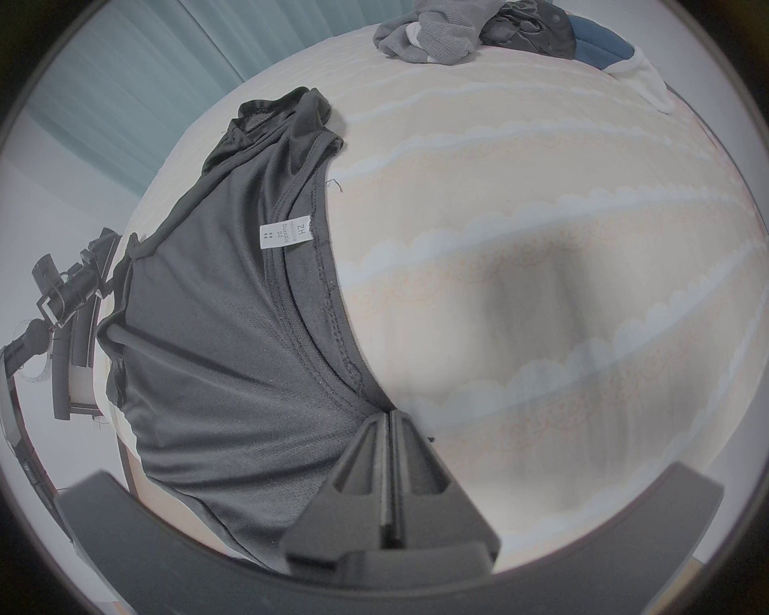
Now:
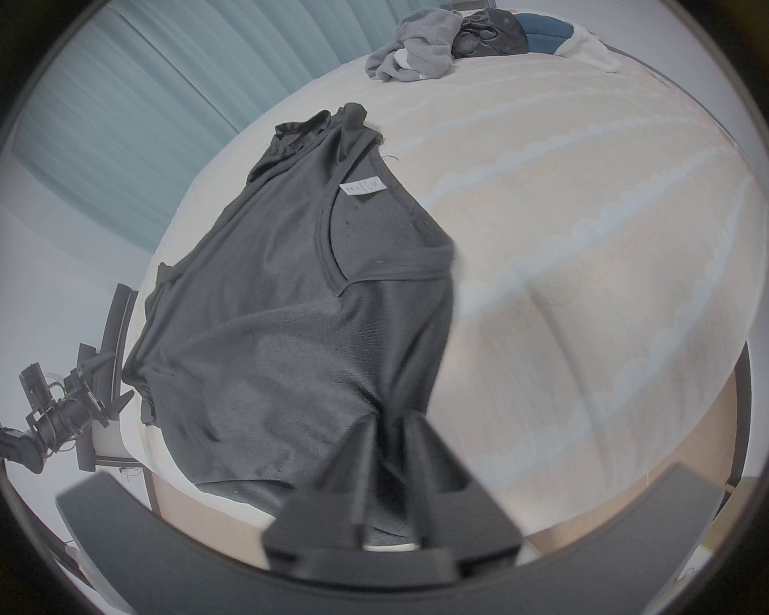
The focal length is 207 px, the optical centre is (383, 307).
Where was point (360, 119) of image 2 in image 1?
[316, 120]
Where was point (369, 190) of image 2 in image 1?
[291, 240]
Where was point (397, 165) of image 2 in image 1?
[338, 201]
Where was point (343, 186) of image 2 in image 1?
[262, 229]
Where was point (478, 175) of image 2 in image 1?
[429, 249]
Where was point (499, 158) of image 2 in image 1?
[471, 223]
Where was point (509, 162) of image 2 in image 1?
[483, 235]
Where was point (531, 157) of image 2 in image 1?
[521, 231]
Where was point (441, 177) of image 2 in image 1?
[380, 239]
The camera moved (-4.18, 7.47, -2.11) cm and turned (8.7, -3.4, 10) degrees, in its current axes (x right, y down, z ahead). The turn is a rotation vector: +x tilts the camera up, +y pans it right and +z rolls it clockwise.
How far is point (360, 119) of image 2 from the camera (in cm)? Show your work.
Match in image 1: (316, 120)
Lens distortion: too large to triangulate
Depth by eye: about 15.9 cm
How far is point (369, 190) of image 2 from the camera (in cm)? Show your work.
Match in image 1: (291, 240)
Lens distortion: too large to triangulate
Depth by eye: about 14.6 cm
